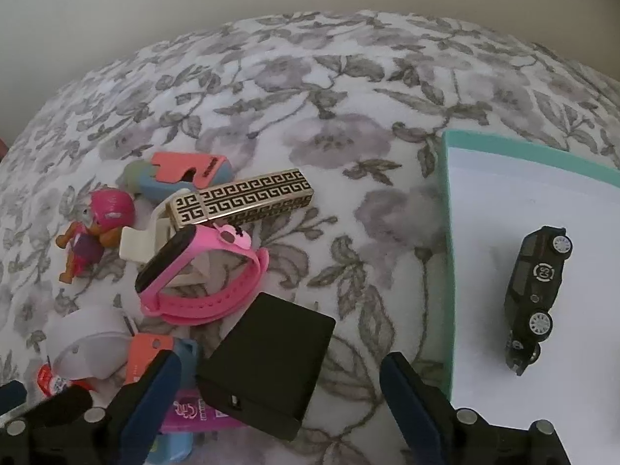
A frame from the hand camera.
1. If a sheet were pulled sideways across the picture so it covered the black toy car before the pink watch, which side would it come from, left or right?
A. left B. right
B
2. After trading the spots of the black toy car and the pink watch, which way would the black toy car have moved in the picture, right or left?
A. right B. left
B
